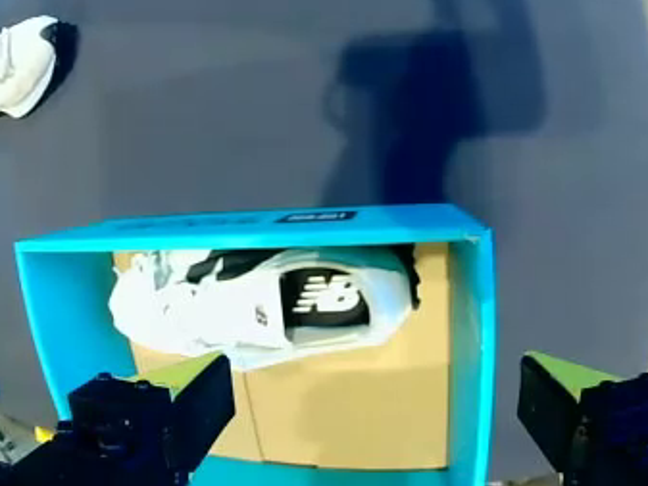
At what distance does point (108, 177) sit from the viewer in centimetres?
40.6

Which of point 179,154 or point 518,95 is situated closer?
point 518,95

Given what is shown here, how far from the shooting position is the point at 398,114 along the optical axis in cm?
34.2

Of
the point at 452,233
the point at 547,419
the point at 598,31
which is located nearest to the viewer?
the point at 547,419

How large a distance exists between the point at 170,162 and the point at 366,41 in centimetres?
22.5

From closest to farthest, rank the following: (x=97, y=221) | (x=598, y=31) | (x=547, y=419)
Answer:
(x=547, y=419), (x=598, y=31), (x=97, y=221)

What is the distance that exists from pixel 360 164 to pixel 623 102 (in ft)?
0.89

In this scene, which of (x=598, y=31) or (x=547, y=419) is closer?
(x=547, y=419)

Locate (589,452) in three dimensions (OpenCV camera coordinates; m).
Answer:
(0.055, 0.048, 0.066)

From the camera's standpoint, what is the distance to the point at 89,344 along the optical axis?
36.7cm

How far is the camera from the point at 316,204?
1.210 ft

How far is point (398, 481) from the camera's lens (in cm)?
38.6

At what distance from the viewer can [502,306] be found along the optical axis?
1.171 feet

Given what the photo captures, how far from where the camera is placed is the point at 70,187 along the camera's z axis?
419 mm

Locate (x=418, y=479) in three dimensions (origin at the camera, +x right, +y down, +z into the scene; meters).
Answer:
(0.093, 0.262, 0.384)

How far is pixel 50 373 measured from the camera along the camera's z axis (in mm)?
303

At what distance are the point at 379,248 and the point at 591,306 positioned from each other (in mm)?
234

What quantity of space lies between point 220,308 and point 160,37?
0.29 metres

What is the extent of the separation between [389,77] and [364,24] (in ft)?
0.19

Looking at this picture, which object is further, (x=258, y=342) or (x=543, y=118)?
(x=543, y=118)

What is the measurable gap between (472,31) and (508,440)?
1.408ft

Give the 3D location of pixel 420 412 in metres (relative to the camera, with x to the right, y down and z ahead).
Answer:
(0.093, 0.176, 0.384)

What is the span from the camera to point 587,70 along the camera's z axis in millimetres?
301
